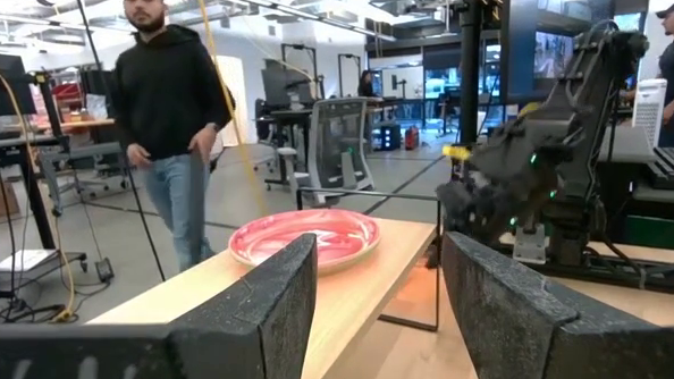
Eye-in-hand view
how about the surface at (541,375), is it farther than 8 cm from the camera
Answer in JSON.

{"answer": false}

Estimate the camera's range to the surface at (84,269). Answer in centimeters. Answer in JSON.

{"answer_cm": 248.4}

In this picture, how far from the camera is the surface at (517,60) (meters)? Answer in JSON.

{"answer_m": 0.830}

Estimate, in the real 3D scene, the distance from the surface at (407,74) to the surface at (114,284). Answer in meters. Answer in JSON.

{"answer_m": 4.292}

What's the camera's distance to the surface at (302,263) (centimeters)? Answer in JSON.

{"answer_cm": 8.3}

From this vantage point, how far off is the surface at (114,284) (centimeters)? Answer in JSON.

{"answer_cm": 230.3}

